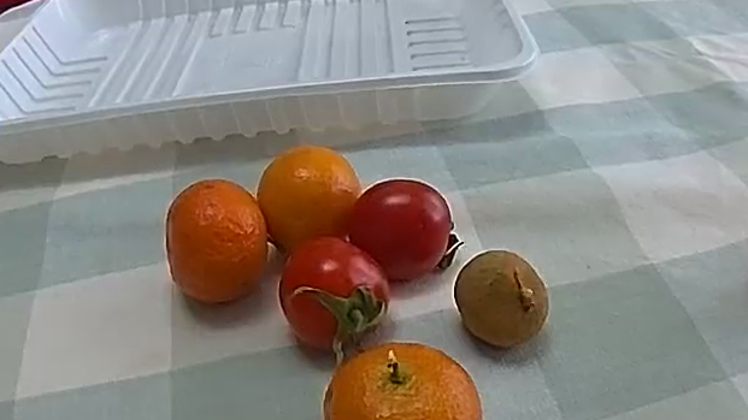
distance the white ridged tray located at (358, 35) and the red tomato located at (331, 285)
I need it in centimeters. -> about 22.8 centimeters
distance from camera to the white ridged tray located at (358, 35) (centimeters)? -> about 39.3 centimeters
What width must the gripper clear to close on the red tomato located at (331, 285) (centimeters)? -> about 3.0 centimeters
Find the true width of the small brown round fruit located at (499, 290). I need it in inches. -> about 1.0 inches
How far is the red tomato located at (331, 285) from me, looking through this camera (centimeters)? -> about 20.8 centimeters
